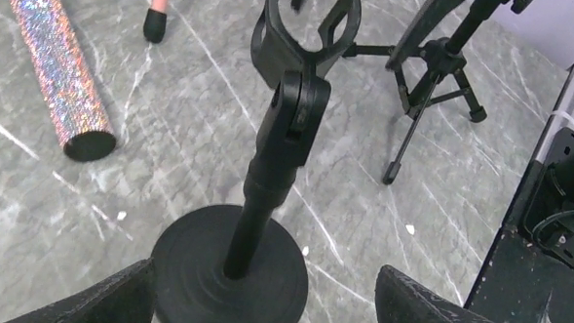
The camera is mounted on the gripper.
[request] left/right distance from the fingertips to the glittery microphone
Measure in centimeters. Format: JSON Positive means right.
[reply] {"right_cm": -15.8}
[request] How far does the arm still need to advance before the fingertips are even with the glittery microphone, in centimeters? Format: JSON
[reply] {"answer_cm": 19.7}
